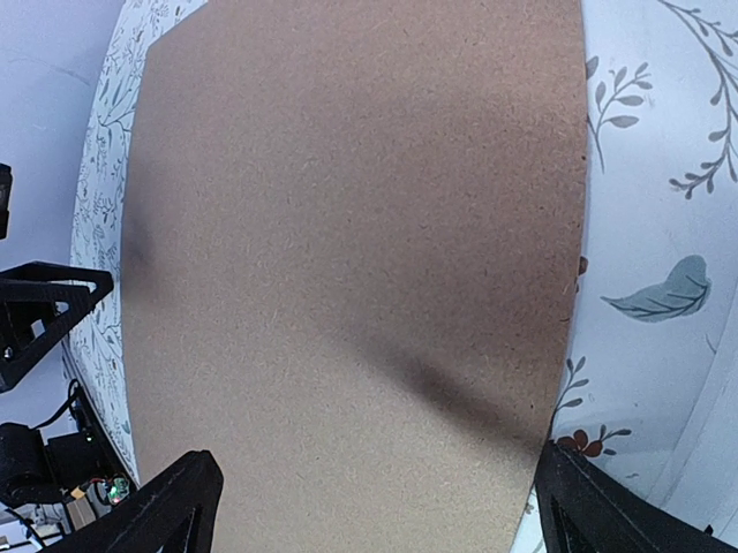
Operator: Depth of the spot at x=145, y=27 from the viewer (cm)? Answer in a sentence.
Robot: From where the picture was taken, the spot at x=145, y=27 is about 26.1 cm away.
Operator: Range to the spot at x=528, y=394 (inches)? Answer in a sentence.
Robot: Seen from the camera, the spot at x=528, y=394 lies at a depth of 3.9 in.
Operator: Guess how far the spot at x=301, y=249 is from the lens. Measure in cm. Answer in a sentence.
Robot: Looking through the camera, the spot at x=301, y=249 is about 14.6 cm away.
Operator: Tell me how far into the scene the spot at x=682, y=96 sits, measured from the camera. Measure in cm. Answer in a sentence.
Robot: From the viewpoint of this photo, the spot at x=682, y=96 is 7.0 cm away.
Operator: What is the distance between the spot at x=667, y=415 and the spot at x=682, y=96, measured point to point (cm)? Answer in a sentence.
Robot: Measured point to point, the spot at x=667, y=415 and the spot at x=682, y=96 are 8.1 cm apart.
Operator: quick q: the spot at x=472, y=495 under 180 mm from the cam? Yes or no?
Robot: Yes.
